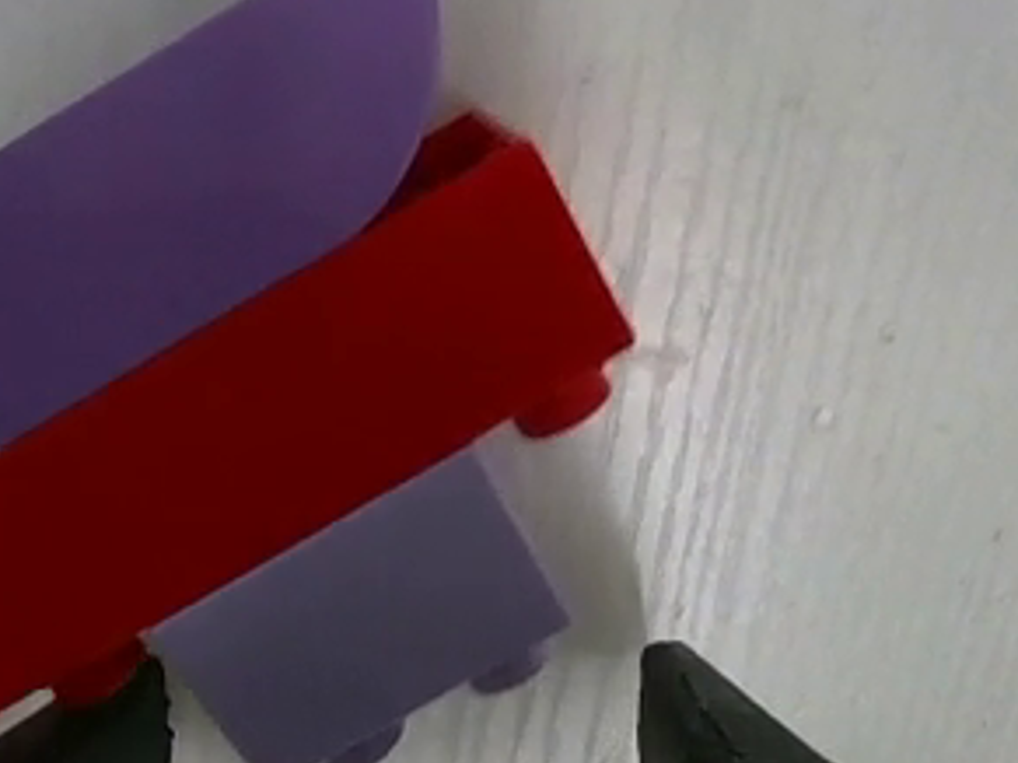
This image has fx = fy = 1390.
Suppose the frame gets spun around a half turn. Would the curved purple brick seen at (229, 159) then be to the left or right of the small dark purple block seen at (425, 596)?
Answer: Right.
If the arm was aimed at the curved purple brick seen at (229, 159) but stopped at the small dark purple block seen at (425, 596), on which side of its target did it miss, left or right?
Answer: Right.
